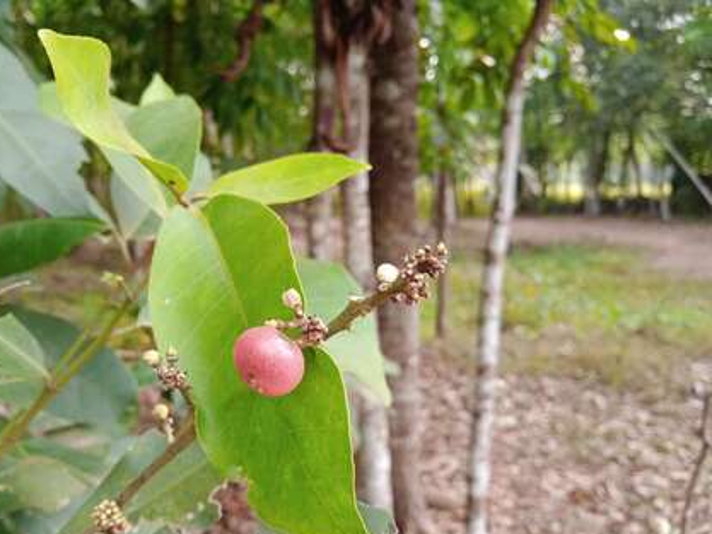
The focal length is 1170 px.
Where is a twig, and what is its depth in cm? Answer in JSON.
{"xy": [395, 285], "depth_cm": 30.5}
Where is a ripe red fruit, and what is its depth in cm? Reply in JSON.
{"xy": [268, 360], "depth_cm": 29.9}
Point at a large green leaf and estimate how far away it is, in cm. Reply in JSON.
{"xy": [234, 418], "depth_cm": 33.2}
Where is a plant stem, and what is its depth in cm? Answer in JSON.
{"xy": [120, 500], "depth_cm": 36.5}
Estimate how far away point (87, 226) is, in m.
0.466
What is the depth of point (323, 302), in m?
0.408
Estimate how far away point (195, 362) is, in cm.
33.3
